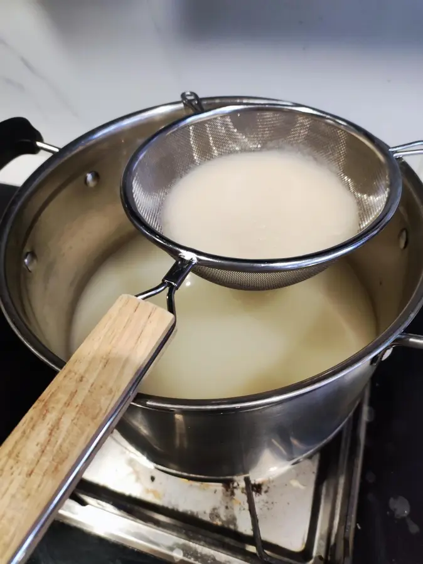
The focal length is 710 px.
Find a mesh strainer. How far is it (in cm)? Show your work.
Position in the image: (261, 136)
Edge pixels: (122, 185), (400, 177)
Apparent size = √((400 - 122)² + (185 - 177)²) = 278 px
Actual size ≈ 17.7 cm
Depth = focal length × actual size / apparent size = 710 × 17.7 / 278 = 45.2 cm
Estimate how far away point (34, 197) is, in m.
0.429
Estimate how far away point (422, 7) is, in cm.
41.6
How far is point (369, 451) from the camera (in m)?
0.424
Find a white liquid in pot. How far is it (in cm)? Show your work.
Position in the image: (236, 326)
Edge pixels: (75, 313), (371, 338)
Apparent size = √((371 - 75)² + (338 - 313)²) = 297 px
Actual size ≈ 19.3 cm
Depth = focal length × actual size / apparent size = 710 × 19.3 / 297 = 46.1 cm
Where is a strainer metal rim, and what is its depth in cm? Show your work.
Position in the image: (262, 263)
Edge pixels: (122, 203), (401, 190)
Apparent size = √((401 - 122)² + (203 - 190)²) = 279 px
Actual size ≈ 15.3 cm
Depth = focal length × actual size / apparent size = 710 × 15.3 / 279 = 38.9 cm
